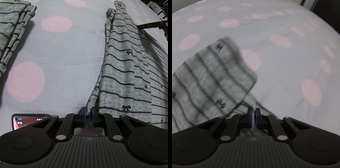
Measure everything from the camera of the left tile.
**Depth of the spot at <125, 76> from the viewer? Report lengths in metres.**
0.169 metres

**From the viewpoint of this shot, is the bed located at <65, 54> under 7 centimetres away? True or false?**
False

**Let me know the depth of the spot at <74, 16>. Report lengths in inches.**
8.4 inches

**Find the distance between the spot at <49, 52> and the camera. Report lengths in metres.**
0.165 metres

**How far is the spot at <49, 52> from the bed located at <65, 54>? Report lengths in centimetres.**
3.2 centimetres

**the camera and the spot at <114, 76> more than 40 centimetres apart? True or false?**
False

